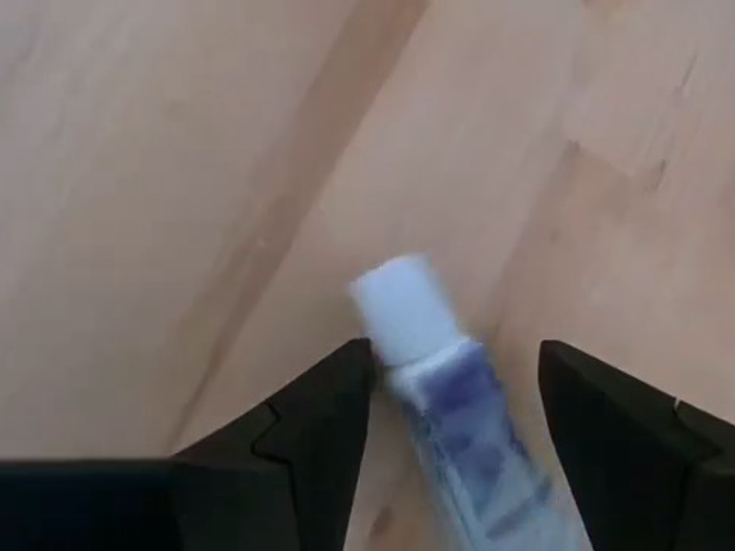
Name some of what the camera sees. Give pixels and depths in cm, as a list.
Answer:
- tube [447, 414]: 9.9 cm

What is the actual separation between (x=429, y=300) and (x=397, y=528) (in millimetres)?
53

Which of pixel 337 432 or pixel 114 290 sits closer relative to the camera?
pixel 337 432

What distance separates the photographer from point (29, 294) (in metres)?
0.10

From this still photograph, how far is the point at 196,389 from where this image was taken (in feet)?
0.35

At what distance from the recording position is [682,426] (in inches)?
2.44

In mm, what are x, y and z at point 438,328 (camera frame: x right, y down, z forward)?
(15, 11, 100)

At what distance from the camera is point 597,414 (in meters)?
0.07

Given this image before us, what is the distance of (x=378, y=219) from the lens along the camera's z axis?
0.11 metres

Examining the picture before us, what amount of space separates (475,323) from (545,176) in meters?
0.04

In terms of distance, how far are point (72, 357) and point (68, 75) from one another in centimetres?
5.8

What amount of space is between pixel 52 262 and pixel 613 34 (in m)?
0.14

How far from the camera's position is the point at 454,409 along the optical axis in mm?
99

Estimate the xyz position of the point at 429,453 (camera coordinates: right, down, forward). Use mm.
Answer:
(13, 38, 104)

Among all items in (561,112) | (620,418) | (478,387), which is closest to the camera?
(620,418)

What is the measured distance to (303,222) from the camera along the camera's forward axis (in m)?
0.11

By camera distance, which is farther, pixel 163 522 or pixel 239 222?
pixel 239 222

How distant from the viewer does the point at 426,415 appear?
99 mm
